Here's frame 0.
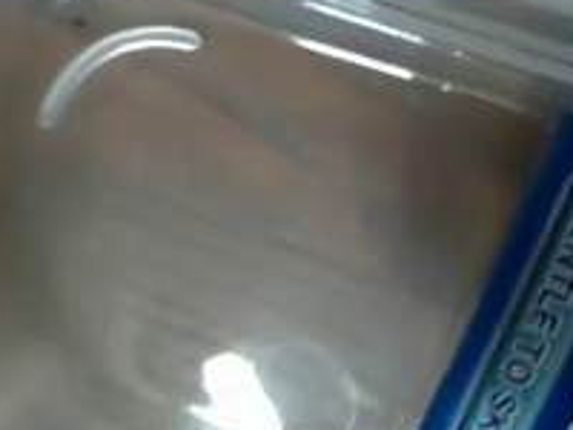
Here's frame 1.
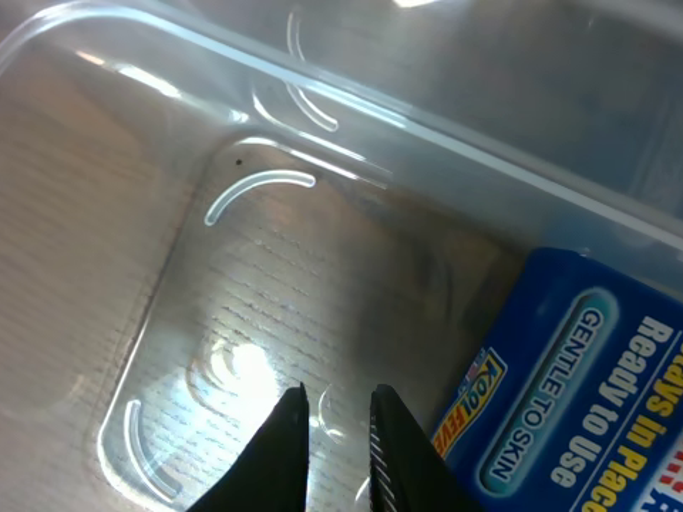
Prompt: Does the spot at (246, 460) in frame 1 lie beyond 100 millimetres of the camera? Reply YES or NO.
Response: NO

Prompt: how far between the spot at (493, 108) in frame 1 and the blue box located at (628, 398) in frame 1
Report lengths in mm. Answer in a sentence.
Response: In the real scene, the spot at (493, 108) in frame 1 and the blue box located at (628, 398) in frame 1 are separated by 77 millimetres, point to point.

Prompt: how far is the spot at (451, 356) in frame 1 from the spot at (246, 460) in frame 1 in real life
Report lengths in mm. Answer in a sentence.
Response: The distance from the spot at (246, 460) in frame 1 to the spot at (451, 356) in frame 1 is 71 millimetres.

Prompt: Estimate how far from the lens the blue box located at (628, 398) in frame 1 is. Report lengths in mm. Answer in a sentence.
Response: The depth at the blue box located at (628, 398) in frame 1 is 108 millimetres.

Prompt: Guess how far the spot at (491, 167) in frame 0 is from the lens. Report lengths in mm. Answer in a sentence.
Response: Relative to the camera, the spot at (491, 167) in frame 0 sits at a depth of 145 millimetres.

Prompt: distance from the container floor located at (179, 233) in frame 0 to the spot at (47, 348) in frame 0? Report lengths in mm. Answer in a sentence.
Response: The direct distance between the container floor located at (179, 233) in frame 0 and the spot at (47, 348) in frame 0 works out to 34 millimetres.

